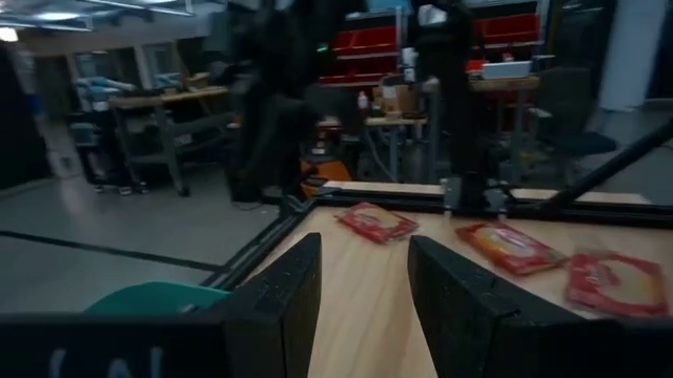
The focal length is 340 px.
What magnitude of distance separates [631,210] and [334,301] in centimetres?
61.2

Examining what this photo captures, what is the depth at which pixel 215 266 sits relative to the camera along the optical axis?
224.6cm

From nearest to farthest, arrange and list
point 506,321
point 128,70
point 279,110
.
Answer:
point 506,321 < point 279,110 < point 128,70

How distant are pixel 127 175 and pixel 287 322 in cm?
431.5

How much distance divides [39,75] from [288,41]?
214.45 inches

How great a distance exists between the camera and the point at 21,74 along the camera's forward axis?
400.3 cm

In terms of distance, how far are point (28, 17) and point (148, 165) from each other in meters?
2.456

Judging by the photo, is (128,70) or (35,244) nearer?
(35,244)

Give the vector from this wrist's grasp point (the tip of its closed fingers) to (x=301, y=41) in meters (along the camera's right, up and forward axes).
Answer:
(-0.042, 0.148, 0.181)

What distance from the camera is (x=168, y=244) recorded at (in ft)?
8.488

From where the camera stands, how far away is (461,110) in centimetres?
60.4

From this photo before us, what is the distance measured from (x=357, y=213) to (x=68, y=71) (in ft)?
16.764

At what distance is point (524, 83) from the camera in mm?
2090

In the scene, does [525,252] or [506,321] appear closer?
[506,321]

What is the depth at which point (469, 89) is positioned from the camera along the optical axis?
1.866 ft

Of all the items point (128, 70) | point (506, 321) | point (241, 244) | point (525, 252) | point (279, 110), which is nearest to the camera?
point (506, 321)

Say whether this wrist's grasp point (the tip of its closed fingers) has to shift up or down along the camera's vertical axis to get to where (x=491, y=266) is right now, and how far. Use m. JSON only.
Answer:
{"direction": "down", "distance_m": 0.101}

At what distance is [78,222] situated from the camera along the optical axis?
10.231 ft

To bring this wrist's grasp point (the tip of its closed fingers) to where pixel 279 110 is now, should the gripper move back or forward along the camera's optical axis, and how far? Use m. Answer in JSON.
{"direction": "forward", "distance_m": 0.185}

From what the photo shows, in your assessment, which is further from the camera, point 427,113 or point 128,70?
point 128,70

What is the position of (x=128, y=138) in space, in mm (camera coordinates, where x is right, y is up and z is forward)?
(-2214, 572, 3564)

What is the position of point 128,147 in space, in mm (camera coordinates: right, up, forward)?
(-2216, 473, 3568)

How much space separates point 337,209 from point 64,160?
4.972 m

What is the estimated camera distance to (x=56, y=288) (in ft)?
6.987

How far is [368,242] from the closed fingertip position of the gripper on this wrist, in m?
0.551

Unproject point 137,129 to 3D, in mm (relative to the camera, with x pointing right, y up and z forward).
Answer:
(-2170, 675, 3642)

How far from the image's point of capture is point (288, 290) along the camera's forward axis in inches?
2.68
